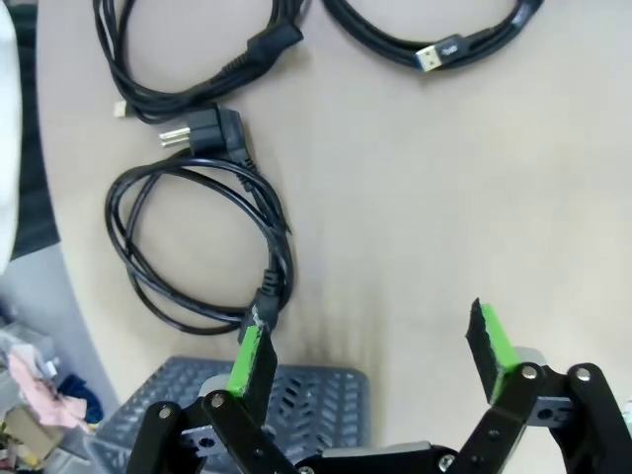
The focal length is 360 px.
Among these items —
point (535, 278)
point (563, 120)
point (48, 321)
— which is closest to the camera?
point (563, 120)

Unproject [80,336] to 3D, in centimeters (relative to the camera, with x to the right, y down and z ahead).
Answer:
(-136.9, 54.1, 171.0)

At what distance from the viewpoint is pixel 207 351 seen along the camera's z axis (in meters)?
0.310

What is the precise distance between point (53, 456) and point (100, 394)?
1.482 meters

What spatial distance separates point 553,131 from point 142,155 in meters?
0.307

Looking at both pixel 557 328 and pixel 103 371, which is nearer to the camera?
pixel 557 328

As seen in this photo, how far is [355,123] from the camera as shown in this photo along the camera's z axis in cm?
22.5

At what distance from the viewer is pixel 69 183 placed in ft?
0.913

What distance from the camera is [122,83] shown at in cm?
22.3

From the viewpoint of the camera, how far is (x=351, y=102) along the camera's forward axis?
0.221m

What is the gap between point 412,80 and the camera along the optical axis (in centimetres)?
20.9

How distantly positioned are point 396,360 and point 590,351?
7.33 inches

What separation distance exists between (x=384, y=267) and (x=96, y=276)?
0.273 metres

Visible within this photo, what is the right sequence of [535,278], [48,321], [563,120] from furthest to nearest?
[48,321] → [535,278] → [563,120]

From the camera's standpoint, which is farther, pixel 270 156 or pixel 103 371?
pixel 103 371

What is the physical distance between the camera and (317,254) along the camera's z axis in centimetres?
26.0

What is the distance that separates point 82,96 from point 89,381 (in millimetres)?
2277

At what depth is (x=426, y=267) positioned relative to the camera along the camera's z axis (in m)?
0.249

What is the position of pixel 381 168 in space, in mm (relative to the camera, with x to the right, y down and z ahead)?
(43, -49, 232)

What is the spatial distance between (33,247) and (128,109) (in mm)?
244

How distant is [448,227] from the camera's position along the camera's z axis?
0.237m

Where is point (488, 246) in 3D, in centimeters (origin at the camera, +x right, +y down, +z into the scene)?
(12.2, 0.3, 23.6)

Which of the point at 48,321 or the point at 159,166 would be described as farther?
the point at 48,321
